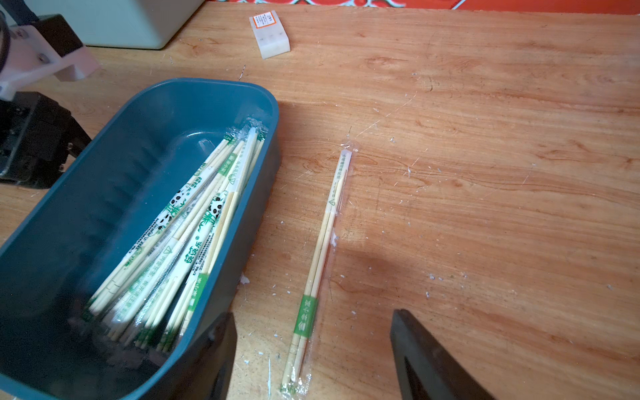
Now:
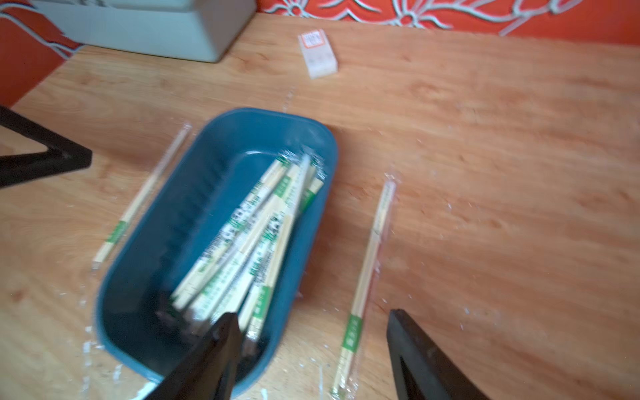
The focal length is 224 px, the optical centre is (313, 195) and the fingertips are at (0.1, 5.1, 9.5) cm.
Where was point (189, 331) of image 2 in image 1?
[108, 337]
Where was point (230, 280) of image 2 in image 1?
[161, 272]
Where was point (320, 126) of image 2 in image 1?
[262, 90]
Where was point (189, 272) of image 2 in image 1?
[115, 269]
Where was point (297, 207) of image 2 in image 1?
[241, 182]
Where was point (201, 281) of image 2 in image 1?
[126, 276]
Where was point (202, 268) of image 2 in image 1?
[129, 262]
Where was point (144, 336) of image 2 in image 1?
[47, 353]
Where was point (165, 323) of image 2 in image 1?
[76, 331]
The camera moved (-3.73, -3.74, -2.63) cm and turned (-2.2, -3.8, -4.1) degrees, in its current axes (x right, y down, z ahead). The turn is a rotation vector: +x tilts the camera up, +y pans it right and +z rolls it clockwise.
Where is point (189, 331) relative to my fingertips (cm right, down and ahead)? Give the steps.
Same point in image 1: (108, 337)
Lens distortion: small
With the camera's turn undone = (108, 337) rotated by (2.2, 3.8, 4.1) degrees = (129, 305)
Disparity in x = 129 - 189 = -60 px
Pixels from centre = 129 - 313 = -184 px
Depth = (focal length · move right - pixels from centre · move ahead) / disparity = (224 · (-3.73) - (-184) · (-2.63)) / (-60) = (-835.52 - 483.92) / (-60) = -1319.44 / (-60) = 22.0 cm
Right of the camera ≈ -12.2 cm
Down from the camera ≈ 12.5 cm
From the fingertips = (right, down, depth) - fingertips = (-12.2, 12.5, 22.0) - (0.1, 5.1, 9.5) = (-12.3, 7.4, 12.5) cm
Would closing now pinch that exact spot? no
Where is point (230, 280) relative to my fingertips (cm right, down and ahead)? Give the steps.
Same point in image 1: (161, 272)
Lens distortion: small
With the camera's turn undone = (161, 272) rotated by (2.2, 3.8, 4.1) degrees = (179, 250)
Disparity in x = 179 - 230 = -51 px
Pixels from centre = 179 - 313 = -134 px
Depth = (focal length · move right - pixels from centre · move ahead) / disparity = (224 · (-3.73) - (-134) · (-2.63)) / (-51) = (-835.52 - 352.42) / (-51) = -1187.94 / (-51) = 23.3 cm
Right of the camera ≈ -8.7 cm
Down from the camera ≈ 8.3 cm
From the fingertips = (right, down, depth) - fingertips = (-8.7, 8.3, 23.3) - (0.1, 5.1, 9.5) = (-8.8, 3.2, 13.8) cm
Would closing now pinch that exact spot? no
